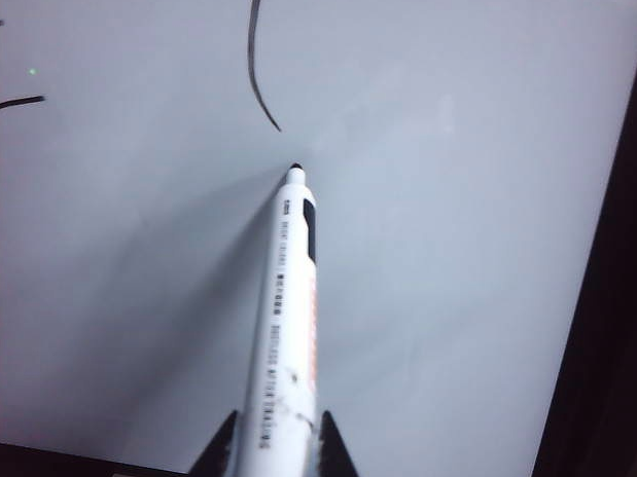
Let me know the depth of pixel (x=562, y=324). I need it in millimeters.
about 198 mm
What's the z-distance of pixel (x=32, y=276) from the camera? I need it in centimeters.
about 25.1 cm
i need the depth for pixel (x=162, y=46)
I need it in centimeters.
about 16.4 cm
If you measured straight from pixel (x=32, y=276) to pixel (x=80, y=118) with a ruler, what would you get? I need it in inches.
about 4.3 in
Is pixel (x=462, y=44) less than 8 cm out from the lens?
nope
